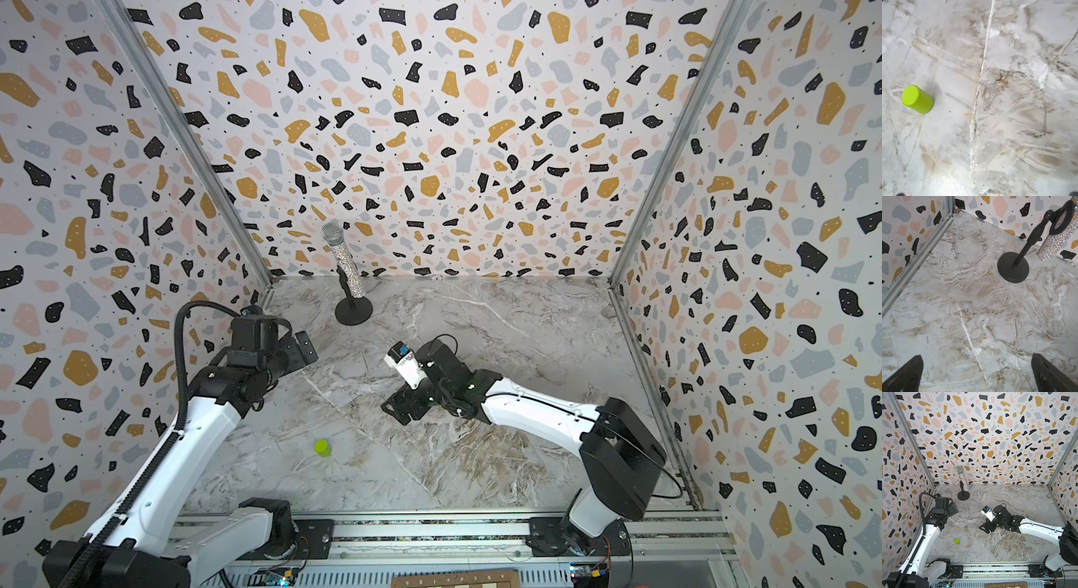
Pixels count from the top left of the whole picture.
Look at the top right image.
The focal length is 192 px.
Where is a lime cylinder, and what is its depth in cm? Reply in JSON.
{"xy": [916, 99], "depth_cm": 26.4}
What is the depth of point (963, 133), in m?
0.265
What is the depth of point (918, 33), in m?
0.363
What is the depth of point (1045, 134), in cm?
23.4
